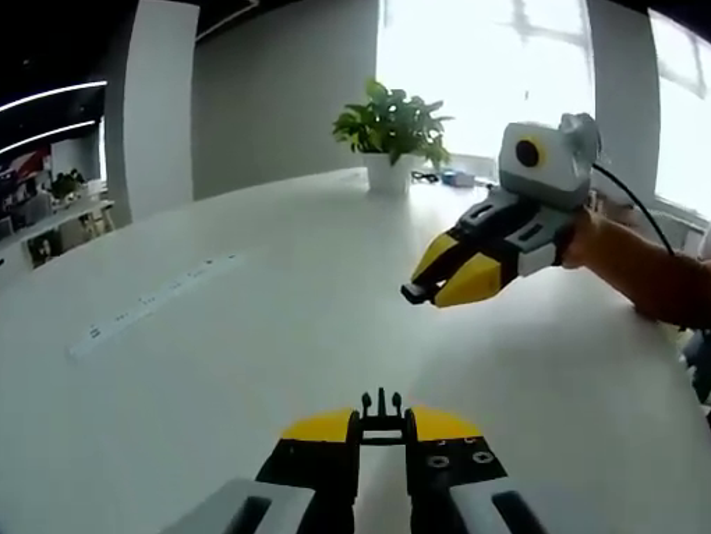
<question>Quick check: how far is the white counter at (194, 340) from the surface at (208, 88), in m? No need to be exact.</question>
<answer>3.65 meters</answer>
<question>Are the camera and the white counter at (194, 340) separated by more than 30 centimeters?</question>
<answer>no</answer>
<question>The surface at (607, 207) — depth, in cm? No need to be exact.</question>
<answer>132 centimeters</answer>
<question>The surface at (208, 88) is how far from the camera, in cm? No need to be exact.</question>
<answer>269 centimeters</answer>
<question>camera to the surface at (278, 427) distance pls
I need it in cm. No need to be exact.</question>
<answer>16 centimeters</answer>
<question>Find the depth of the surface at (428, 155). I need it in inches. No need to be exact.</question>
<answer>34 inches</answer>
